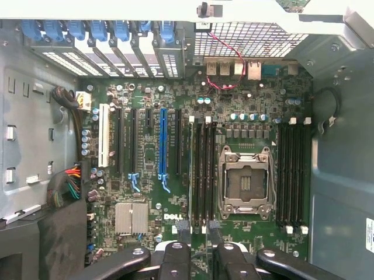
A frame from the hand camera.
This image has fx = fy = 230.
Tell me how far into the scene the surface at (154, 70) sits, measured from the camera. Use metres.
0.288 metres
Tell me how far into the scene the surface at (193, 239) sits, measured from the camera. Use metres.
0.325 metres
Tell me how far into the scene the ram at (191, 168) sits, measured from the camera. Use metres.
0.307 metres
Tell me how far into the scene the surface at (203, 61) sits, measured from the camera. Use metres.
0.302 metres
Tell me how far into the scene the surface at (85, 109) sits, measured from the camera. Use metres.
0.309 metres
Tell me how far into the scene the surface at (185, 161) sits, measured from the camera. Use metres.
0.325 metres
